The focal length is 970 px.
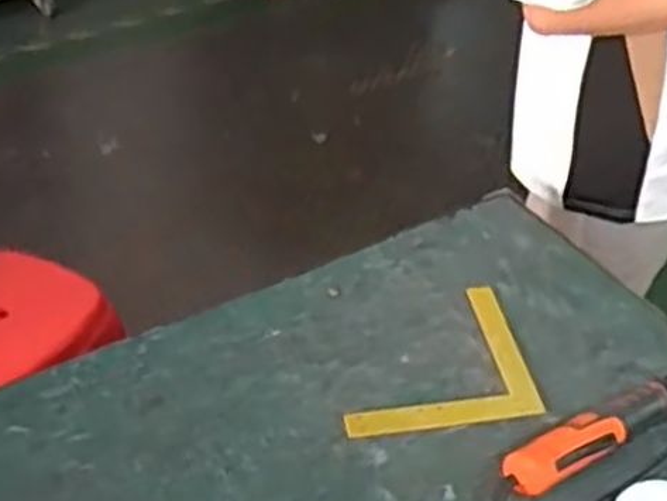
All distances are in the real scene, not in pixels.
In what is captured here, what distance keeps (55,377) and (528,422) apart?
1.536ft

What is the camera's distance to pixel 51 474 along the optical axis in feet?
2.860

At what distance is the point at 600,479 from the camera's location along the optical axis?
0.876 m

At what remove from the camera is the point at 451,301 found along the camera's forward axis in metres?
1.070

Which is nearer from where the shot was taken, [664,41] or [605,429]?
[605,429]

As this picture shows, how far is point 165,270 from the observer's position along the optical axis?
228.4 cm

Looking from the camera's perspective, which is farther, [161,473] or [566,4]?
[566,4]

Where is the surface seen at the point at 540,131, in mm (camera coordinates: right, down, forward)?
(278, -159, 1322)

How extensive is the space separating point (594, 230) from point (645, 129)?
0.527ft

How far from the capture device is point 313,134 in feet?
8.378

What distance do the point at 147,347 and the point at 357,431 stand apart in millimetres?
237

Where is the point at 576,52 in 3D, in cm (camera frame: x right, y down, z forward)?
(31.0, -25.3, 126.1)

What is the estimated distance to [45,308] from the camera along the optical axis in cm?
142.9

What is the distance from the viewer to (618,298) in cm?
108.1

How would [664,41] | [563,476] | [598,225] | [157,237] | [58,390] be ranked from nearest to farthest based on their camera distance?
[563,476], [58,390], [664,41], [598,225], [157,237]

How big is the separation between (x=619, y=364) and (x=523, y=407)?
0.387 feet

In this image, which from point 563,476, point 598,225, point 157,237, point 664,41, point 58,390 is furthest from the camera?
point 157,237

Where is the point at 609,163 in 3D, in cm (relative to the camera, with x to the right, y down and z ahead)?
(33.7, -10.7, 120.3)

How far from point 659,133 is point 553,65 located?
0.582 ft

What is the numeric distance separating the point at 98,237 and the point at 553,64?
1340 millimetres

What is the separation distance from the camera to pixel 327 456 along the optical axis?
2.935 feet

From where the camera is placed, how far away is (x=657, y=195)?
1.207 meters

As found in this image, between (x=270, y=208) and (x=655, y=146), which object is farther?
(x=270, y=208)
